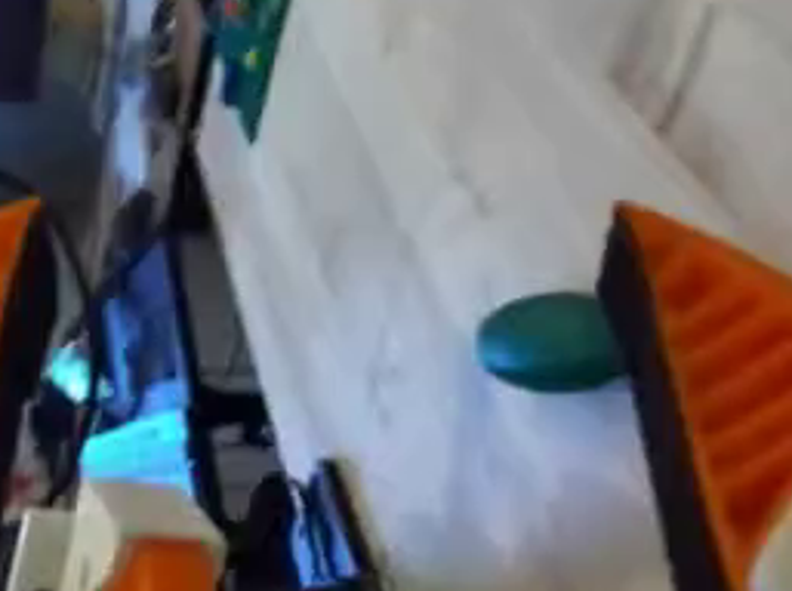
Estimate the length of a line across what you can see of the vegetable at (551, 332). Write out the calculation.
True span: about 3.3 cm
Edges: (551, 293), (551, 392)
Span in the image = 392 - 293 = 99 px
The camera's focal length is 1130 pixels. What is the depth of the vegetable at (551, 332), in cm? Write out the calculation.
Distance = focal length * true span / span in the image = 1130 * 3.3 / 99 = 37.7 cm
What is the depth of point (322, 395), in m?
0.70
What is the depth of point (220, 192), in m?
1.03
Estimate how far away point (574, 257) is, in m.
0.42
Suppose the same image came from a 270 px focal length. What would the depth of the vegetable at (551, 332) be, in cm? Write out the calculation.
Distance = focal length * true span / span in the image = 270 * 3.3 / 99 = 9.0 cm
